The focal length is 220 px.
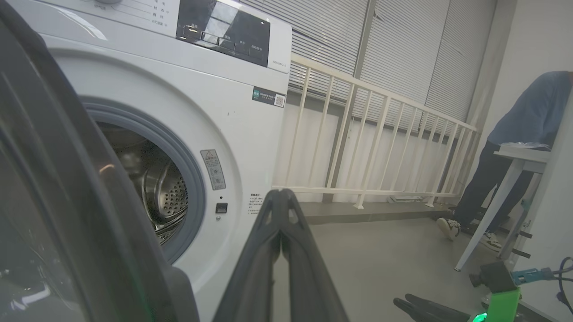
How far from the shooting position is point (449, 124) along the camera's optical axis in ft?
5.518

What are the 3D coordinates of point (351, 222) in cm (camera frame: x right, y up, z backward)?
(43.2, -44.1, -146.3)

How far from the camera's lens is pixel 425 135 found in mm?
1621

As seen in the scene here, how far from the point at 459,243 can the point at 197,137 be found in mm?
1771

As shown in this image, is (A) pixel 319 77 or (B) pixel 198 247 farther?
(A) pixel 319 77

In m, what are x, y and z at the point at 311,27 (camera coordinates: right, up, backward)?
(0.136, 0.682, -1.164)

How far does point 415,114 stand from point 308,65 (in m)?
0.898

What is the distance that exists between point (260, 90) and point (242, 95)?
3.4 centimetres

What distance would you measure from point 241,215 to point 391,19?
4.986ft

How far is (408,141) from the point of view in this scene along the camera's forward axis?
1.571 m

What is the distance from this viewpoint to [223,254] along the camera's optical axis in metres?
0.445

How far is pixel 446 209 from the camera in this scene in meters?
1.819

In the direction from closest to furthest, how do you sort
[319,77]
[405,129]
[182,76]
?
[182,76] < [319,77] < [405,129]

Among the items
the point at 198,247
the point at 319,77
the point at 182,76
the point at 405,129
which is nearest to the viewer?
the point at 182,76

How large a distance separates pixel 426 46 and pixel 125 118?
1.842 m

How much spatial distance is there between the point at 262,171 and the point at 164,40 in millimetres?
263

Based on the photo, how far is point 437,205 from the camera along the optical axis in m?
1.853

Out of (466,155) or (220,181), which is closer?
(220,181)

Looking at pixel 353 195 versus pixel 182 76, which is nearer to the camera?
pixel 182 76

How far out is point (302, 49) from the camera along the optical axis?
46.20 inches

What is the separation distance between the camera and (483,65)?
1.792m

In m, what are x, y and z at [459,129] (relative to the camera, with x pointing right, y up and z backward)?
(1.390, 0.212, -1.744)

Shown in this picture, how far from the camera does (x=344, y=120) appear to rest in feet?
4.327
